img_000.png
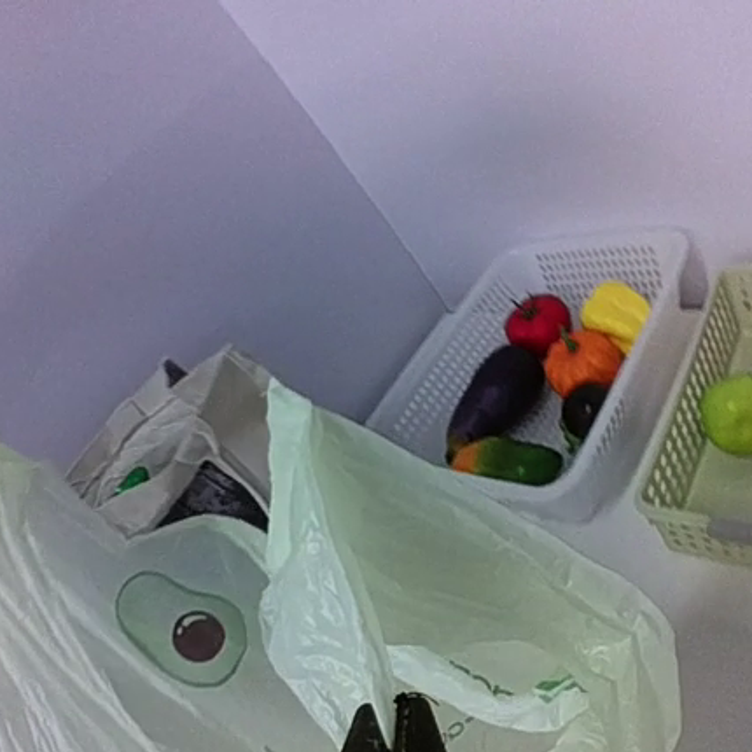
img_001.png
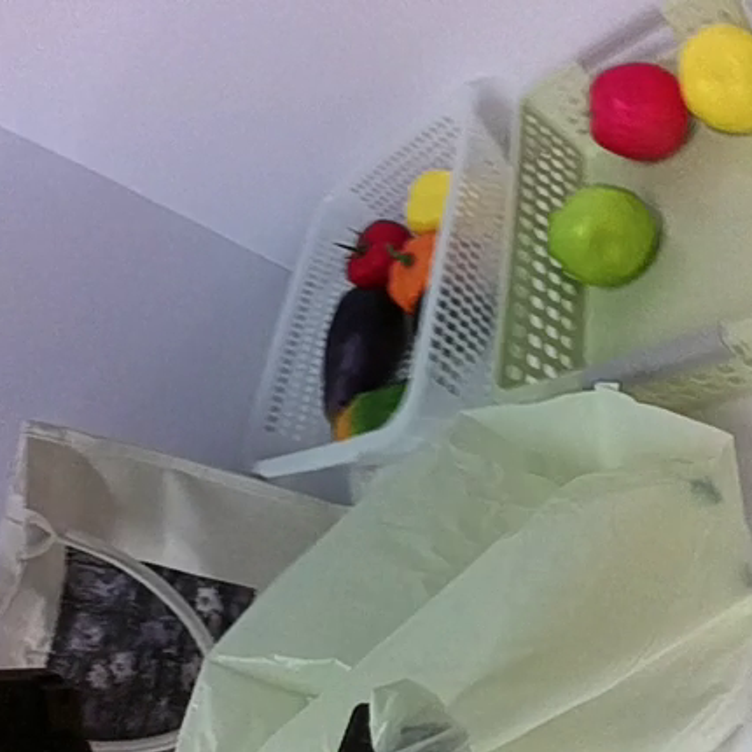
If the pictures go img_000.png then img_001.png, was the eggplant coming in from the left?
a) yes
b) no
b)
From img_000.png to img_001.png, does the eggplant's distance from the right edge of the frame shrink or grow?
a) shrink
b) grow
b)
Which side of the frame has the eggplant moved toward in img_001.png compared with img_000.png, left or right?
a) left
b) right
a)
